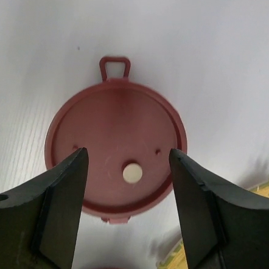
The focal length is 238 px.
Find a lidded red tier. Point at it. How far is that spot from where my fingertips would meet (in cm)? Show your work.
Where the fingertips would meet: pixel (130, 156), depth ≈ 14.9 cm
Lidded red tier: pixel (114, 120), depth ≈ 25.0 cm
Ahead = object depth − fingertip depth = 25.0 − 14.9 = 10.1 cm
Right of the fingertips ≈ -1.9 cm
Down from the fingertips ≈ -2.5 cm
Total distance = √(ahead² + right² + down²) = √(10.1² + (-1.9)² + (-2.5)²) = 10.6 cm
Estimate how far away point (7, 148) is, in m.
0.295
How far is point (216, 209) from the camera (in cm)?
7.2
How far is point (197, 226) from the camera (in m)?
0.093
